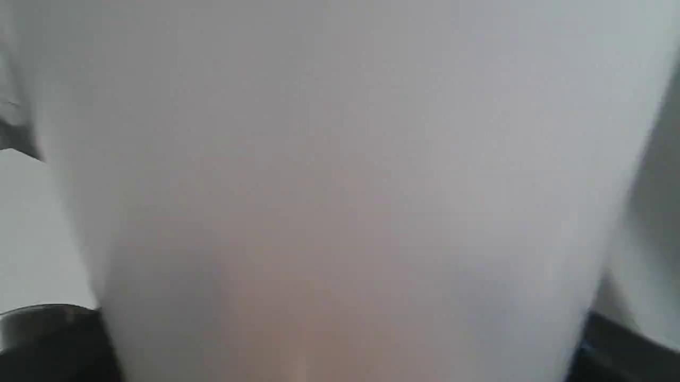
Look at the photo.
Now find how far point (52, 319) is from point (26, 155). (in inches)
25.2
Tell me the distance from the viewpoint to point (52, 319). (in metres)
0.286
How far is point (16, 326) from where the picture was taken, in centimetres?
28.1
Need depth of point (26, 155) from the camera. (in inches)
31.6
